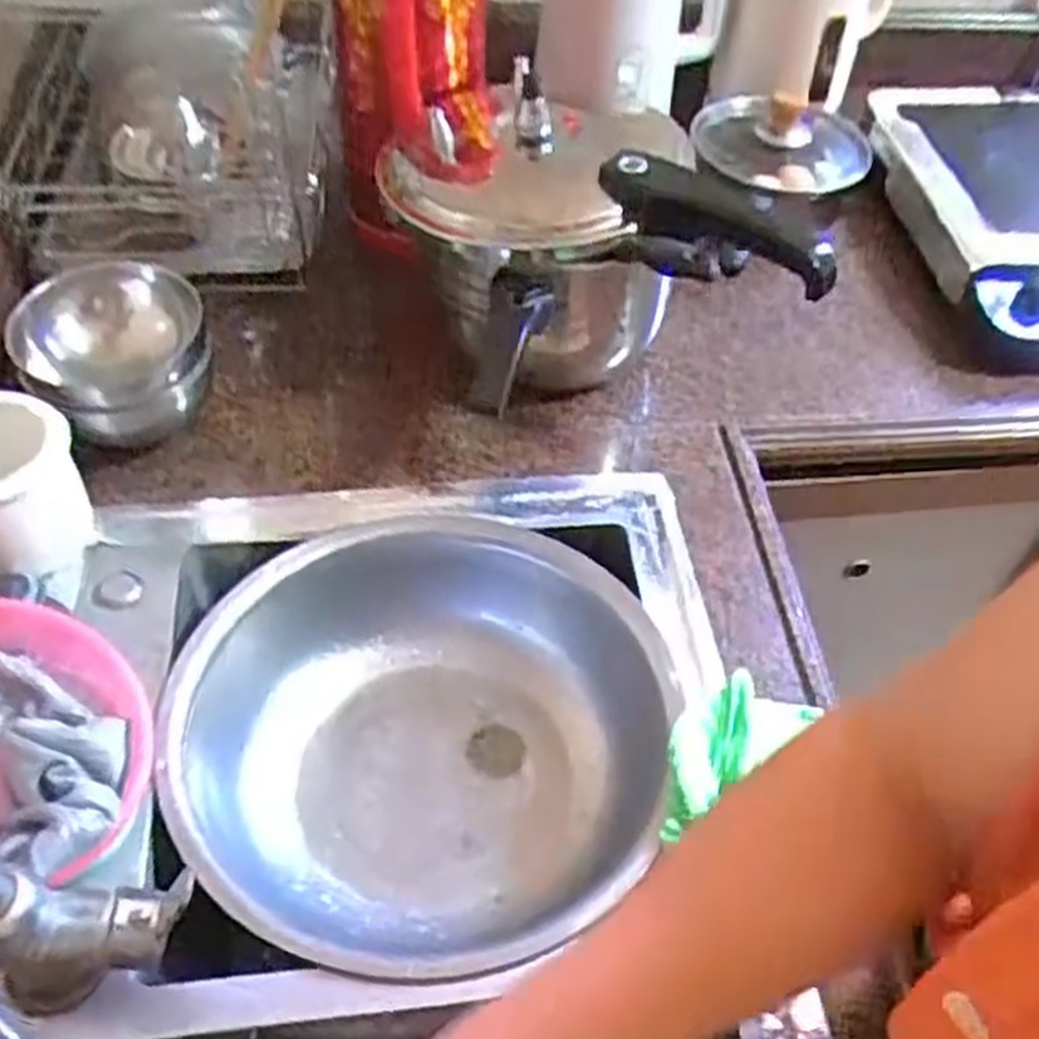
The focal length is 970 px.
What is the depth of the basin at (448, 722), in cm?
68.3
